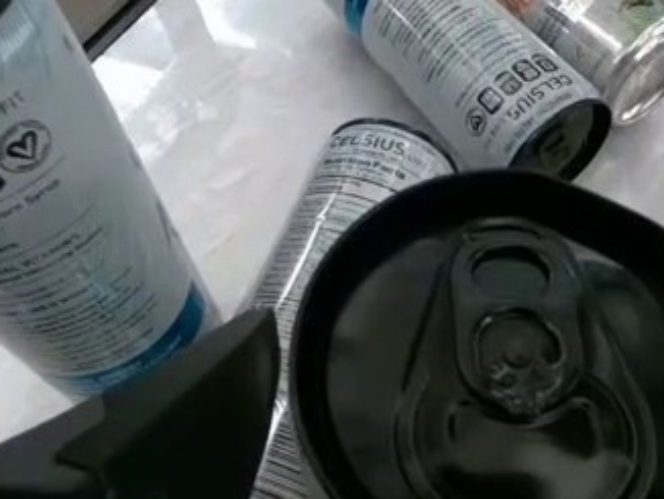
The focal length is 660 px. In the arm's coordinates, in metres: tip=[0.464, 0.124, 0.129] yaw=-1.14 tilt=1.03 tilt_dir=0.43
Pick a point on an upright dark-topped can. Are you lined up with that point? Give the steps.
Upright dark-topped can: pixel (514, 369)
Spot straight below the gripper: (491, 345)
Error right in the picture ≈ 0.000 m
Error up in the picture ≈ -0.017 m
Picture right, in the arm's axes = (cos(yaw), sin(yaw)) = (cos(-1.14), sin(-1.14)) = (0.418, -0.909)
Picture up, in the arm's axes = (-sin(yaw), cos(yaw)) = (0.909, 0.418)
Move = error right × picture right + error up × picture up = 0.000 × (0.418, -0.909) + (-0.017) × (0.909, 0.418) = (-0.015, -0.007) m
New position = tip + move = (0.464, 0.124) + (-0.015, -0.007) = (0.449, 0.117) m
Length of the move = √((-0.015)² + (-0.007)²) = 0.017 m
Lined up (within 0.02 m)? 0.017 < 0.02, so yes
